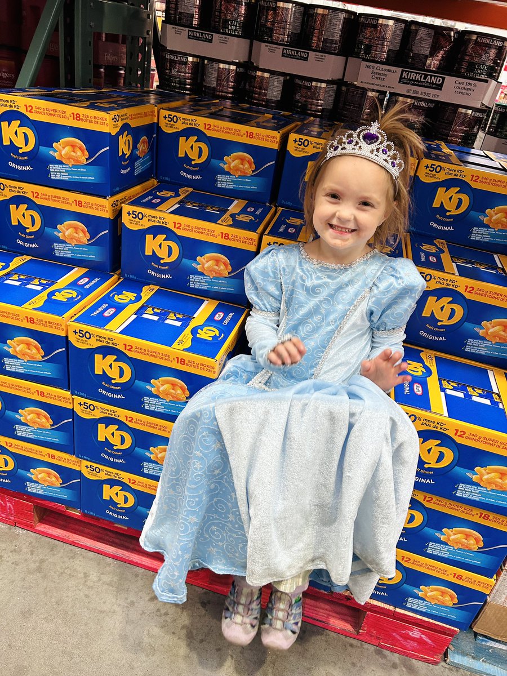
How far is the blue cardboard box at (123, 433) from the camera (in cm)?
130.3
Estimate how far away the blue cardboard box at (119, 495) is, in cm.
138.7
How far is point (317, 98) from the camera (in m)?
1.71
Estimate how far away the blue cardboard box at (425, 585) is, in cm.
128.1
